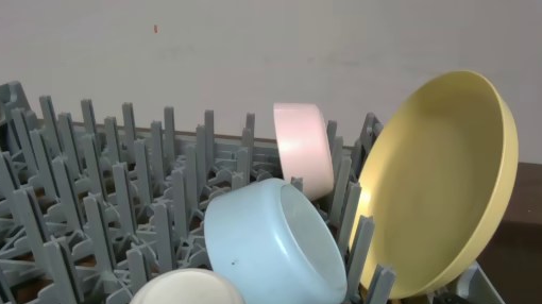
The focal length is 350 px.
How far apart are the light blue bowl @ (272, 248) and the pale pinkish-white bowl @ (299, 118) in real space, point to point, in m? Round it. 0.19 metres.
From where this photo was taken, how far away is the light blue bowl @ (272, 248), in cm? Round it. 20 centimetres.
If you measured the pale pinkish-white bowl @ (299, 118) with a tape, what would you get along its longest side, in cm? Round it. 10 centimetres.
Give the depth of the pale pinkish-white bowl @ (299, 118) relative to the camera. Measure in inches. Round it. 14 inches.
